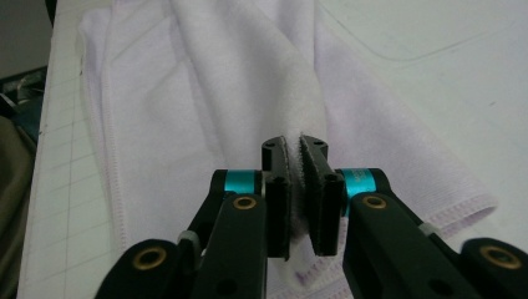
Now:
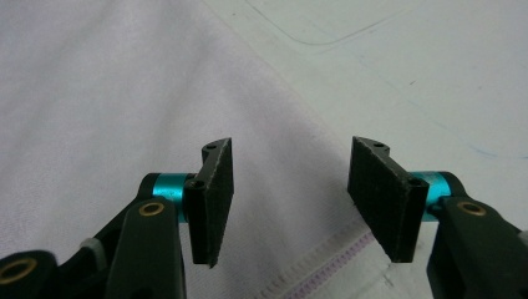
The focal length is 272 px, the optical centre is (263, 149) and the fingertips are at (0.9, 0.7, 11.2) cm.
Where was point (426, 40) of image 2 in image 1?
[512, 61]
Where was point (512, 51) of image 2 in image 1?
out of view
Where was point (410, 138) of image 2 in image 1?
[486, 156]
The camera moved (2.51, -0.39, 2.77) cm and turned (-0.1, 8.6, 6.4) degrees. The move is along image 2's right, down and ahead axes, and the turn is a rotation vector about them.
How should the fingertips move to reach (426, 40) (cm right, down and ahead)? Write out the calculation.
Same point in image 1: (512, 61)
Lens distortion: small
Corrected for the turn = (512, 61) rotated by (0.1, -8.6, -6.4) degrees = (436, 48)
Disparity in x = 436 - 426 = 10 px
Pixels from centre = 436 - 263 = 173 px
Depth = (focal length * move right - pixels from centre * move ahead) / disparity = (272 * 2.51 - 173 * 2.77) / 10 = (682.72 - 479.21) / 10 = 203.51 / 10 = 20.4 cm
Right of the camera ~ 12.4 cm
Down from the camera ~ -8.3 cm
Offset = (right, down, depth) - fingertips = (12.4, -8.3, 20.4) - (0.9, 0.7, 11.2) = (11.5, -9.0, 9.2) cm
Would closing now pinch that exact spot? no
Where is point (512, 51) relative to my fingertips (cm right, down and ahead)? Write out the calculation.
Same point in image 1: out of view, so can't triangulate
Depth by eye ~ 18.5 cm
Right of the camera ~ 17.1 cm
Down from the camera ~ -6.7 cm
Offset = (right, down, depth) - fingertips = (17.1, -6.7, 18.5) - (0.9, 0.7, 11.2) = (16.2, -7.4, 7.3) cm
Would closing now pinch that exact spot? no
